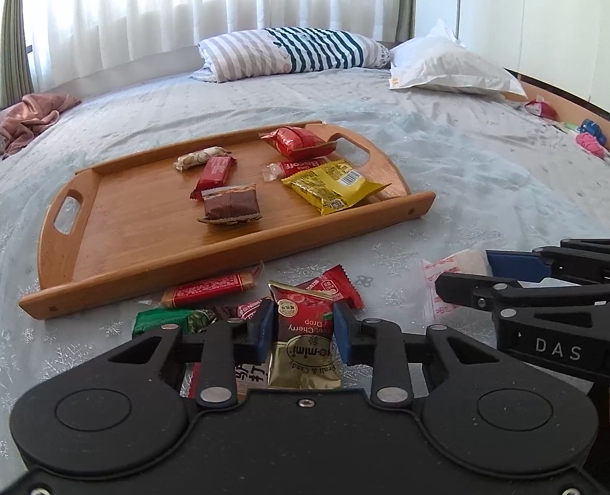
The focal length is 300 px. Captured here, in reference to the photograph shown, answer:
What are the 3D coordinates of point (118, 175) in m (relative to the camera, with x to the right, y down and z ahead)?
(-0.244, -0.092, 0.332)

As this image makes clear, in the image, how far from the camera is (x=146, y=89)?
0.997 m

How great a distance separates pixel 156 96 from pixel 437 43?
3.477 feet

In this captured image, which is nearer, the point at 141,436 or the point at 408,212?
the point at 141,436

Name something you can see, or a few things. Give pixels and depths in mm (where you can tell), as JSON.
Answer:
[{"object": "brown bar", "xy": [231, 204], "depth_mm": 241}, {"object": "pink cloth", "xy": [29, 117]}, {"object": "grey bedspread", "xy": [469, 174], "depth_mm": 350}, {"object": "striped pillow", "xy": [291, 53], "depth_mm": 1035}, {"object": "wooden tray", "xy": [118, 238], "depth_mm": 236}, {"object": "yellow packet", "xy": [333, 186], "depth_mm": 276}]

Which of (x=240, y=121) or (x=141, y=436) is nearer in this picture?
(x=141, y=436)

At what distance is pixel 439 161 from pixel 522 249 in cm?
19.3

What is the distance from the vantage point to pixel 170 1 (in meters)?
1.010

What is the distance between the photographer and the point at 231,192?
270 millimetres

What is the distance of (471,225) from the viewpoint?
25.9 cm

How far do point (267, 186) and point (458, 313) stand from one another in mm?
216

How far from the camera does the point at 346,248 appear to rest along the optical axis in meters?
0.238

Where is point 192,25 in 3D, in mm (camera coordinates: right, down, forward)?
(-576, -1116, 1140)

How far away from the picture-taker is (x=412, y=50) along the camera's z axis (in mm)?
1027

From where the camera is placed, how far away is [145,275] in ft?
0.608

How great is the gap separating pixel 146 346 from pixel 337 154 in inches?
12.46

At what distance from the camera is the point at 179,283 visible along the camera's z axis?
20.2 cm

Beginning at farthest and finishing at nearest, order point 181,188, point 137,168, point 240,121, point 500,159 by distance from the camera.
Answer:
point 240,121
point 500,159
point 137,168
point 181,188
